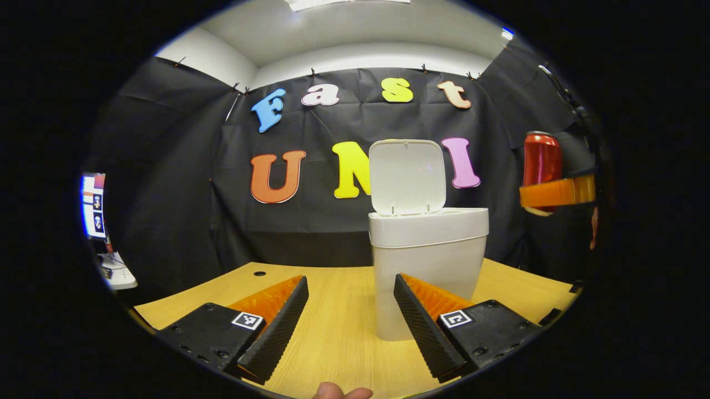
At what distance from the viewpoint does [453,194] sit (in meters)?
0.730

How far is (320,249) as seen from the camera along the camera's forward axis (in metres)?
0.740

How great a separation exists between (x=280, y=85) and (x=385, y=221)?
1215mm

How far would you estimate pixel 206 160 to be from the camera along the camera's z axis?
684mm

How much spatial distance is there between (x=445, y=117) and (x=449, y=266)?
92.0 centimetres

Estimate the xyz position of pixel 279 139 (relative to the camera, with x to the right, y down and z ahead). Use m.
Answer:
(-0.387, -0.388, 0.821)

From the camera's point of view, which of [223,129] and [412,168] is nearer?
[412,168]

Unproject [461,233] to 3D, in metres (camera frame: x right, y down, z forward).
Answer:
(0.141, 0.043, 0.196)

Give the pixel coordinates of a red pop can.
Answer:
(541, 161)

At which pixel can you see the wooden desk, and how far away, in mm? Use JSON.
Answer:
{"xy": [332, 332], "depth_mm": 267}

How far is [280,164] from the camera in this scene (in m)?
0.804

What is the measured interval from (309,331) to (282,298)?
28.4 centimetres

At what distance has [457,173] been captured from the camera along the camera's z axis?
720 mm

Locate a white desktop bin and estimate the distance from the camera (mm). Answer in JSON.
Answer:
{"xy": [427, 261], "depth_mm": 202}

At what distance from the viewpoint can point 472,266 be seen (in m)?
0.202

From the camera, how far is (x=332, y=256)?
0.734 metres

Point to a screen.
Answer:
[93, 204]

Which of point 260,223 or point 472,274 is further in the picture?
point 260,223

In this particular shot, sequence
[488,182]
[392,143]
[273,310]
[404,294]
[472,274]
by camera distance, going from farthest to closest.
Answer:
[488,182], [392,143], [472,274], [404,294], [273,310]

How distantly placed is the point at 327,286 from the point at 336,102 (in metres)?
0.987

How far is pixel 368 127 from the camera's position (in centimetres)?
80.4
